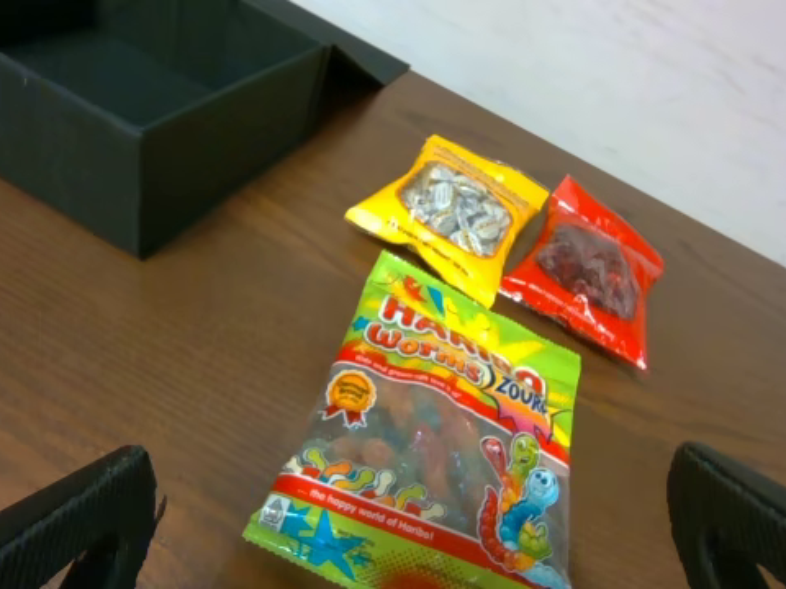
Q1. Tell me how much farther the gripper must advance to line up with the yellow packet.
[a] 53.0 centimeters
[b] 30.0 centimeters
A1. [b] 30.0 centimeters

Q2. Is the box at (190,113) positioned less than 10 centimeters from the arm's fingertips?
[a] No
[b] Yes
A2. [a] No

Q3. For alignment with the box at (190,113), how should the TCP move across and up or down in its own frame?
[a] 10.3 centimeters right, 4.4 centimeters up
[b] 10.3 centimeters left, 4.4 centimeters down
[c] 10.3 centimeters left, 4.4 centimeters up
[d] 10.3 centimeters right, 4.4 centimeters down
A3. [c] 10.3 centimeters left, 4.4 centimeters up

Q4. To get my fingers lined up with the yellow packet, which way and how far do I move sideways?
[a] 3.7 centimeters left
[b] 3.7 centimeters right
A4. [b] 3.7 centimeters right

